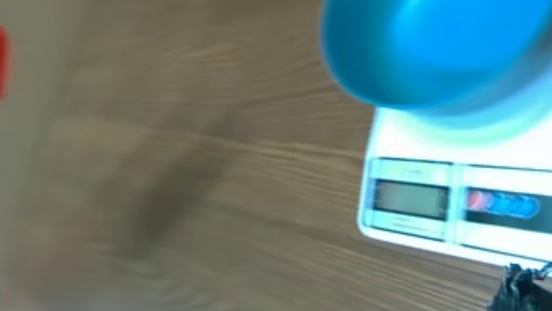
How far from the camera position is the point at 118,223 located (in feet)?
2.244

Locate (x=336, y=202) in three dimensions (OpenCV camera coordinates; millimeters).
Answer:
(51, 39, 464)

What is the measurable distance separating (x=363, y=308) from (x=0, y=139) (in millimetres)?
737

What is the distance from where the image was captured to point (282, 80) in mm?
555

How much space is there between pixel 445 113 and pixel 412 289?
0.137 metres

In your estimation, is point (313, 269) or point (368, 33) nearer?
point (368, 33)

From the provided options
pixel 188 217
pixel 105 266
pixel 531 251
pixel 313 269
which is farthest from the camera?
pixel 105 266

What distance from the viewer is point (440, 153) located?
38.6cm

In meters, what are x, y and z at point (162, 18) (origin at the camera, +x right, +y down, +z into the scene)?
(-0.174, -0.208, 0.779)

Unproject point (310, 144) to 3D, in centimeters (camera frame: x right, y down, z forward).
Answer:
(3.1, -1.2, 50.4)

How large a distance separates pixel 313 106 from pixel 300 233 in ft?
0.401

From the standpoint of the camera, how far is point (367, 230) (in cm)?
41.7

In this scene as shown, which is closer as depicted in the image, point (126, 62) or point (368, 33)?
point (368, 33)

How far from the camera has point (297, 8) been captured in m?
0.573

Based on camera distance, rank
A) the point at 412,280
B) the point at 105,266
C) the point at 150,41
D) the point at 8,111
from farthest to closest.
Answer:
the point at 8,111, the point at 150,41, the point at 105,266, the point at 412,280

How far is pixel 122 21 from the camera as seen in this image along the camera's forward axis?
0.866 m

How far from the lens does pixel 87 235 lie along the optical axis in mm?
730

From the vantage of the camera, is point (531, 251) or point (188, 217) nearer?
point (531, 251)

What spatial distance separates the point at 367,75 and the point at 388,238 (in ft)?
0.398

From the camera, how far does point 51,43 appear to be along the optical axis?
92.0cm

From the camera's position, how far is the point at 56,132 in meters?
0.914

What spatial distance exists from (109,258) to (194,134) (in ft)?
0.644

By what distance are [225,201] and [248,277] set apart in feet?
0.292
